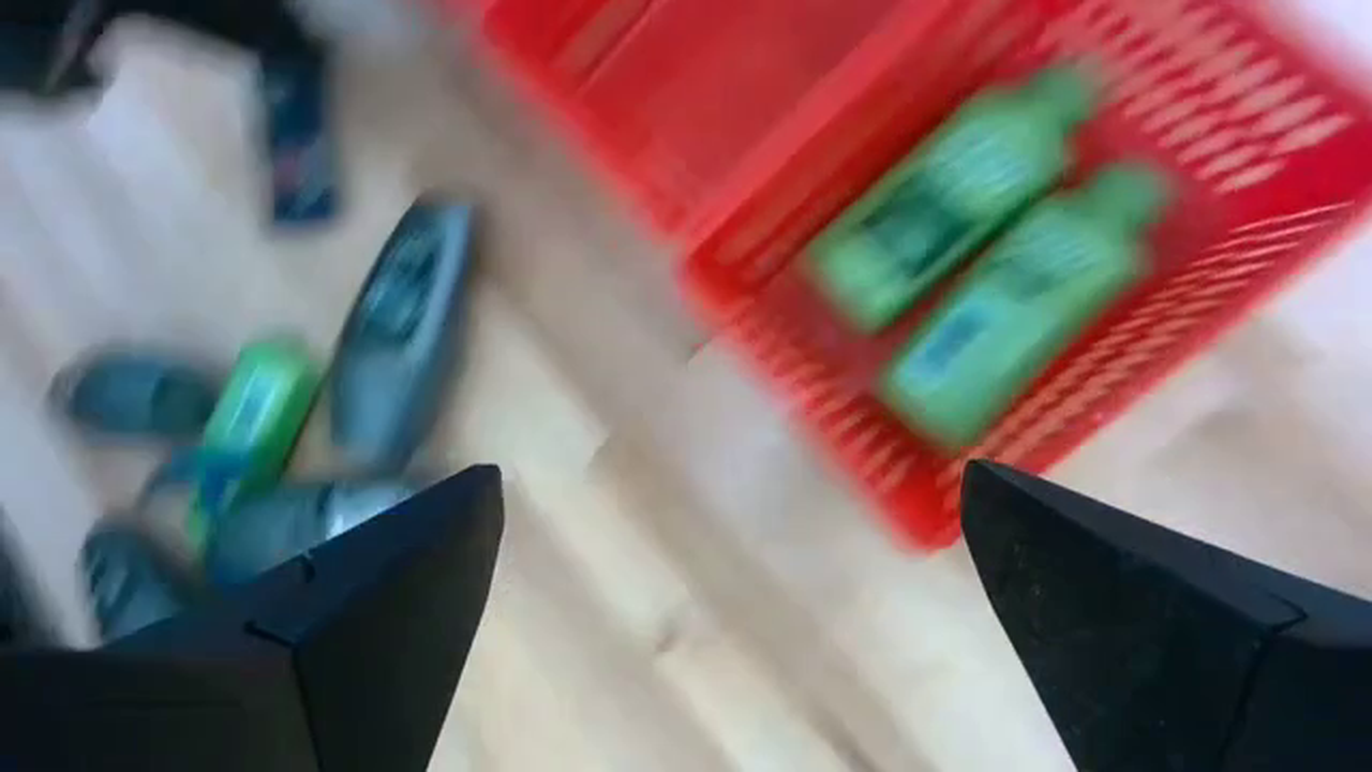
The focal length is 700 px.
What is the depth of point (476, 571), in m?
0.096
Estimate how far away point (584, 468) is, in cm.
28.3
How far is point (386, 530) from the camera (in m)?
0.081
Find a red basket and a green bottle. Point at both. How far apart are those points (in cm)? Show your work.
Red basket: pixel (1227, 108), depth ≈ 19.2 cm
Green bottle: pixel (993, 159), depth ≈ 21.0 cm
Difference in the image plane ≈ 5.9 cm
Depth difference = 21.0 - 19.2 = 1.8 cm
Total distance = sqrt(difference in the image plane^2 + depth difference^2) = sqrt(5.9^2 + 1.8^2) = 6.2 cm
